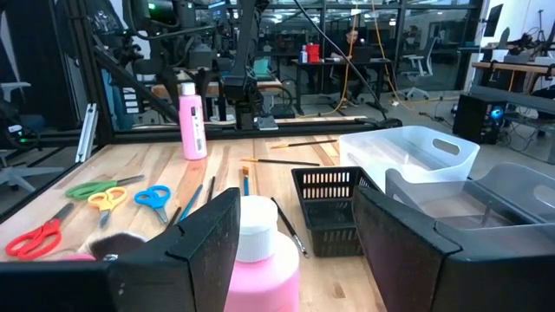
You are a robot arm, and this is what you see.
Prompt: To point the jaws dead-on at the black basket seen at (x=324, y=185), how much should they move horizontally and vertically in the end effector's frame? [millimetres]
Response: right by 65, down by 143

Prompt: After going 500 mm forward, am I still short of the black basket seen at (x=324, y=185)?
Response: No

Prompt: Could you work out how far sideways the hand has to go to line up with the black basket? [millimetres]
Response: right by 65

